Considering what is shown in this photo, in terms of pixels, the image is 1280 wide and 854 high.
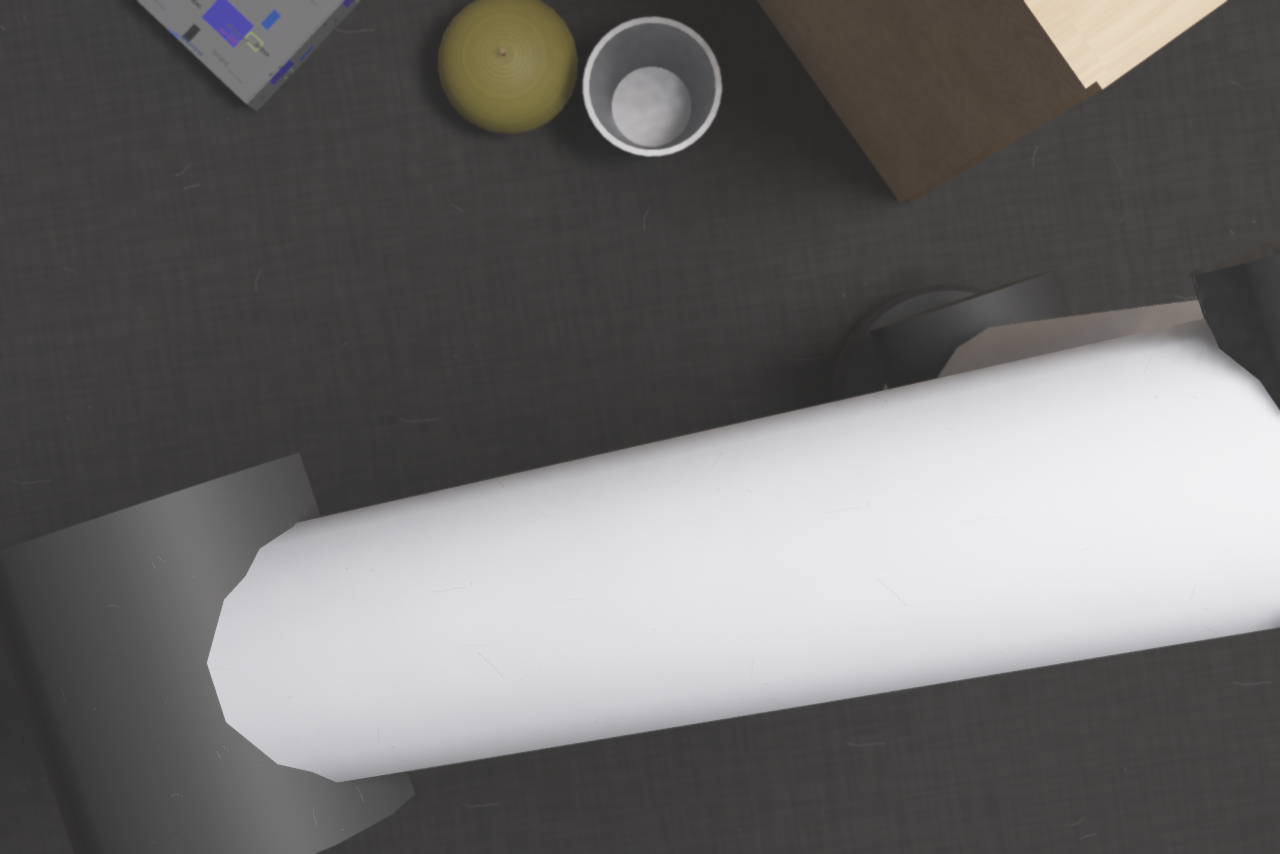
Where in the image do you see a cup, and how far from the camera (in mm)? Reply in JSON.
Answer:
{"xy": [652, 86], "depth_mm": 1177}

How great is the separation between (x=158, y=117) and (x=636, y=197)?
0.928ft

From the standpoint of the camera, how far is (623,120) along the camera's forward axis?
117.7cm

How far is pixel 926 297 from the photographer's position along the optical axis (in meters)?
1.150

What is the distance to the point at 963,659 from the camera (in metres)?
0.482

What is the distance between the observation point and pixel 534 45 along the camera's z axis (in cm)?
111.1

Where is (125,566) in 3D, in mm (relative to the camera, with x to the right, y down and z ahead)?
(-138, 37, 543)

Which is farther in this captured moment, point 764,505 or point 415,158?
point 415,158

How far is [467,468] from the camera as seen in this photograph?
1.188 m

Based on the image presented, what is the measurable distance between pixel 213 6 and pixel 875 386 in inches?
17.04

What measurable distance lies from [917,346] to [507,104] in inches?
11.48

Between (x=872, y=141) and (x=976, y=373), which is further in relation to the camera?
(x=872, y=141)

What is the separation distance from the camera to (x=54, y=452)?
1.188m

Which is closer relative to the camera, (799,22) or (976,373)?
(976,373)

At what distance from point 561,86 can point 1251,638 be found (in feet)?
1.690

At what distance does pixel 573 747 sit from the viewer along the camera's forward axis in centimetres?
119.3

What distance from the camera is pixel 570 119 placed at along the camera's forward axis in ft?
3.876

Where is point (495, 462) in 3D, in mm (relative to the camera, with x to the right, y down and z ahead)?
(-85, 21, 1188)
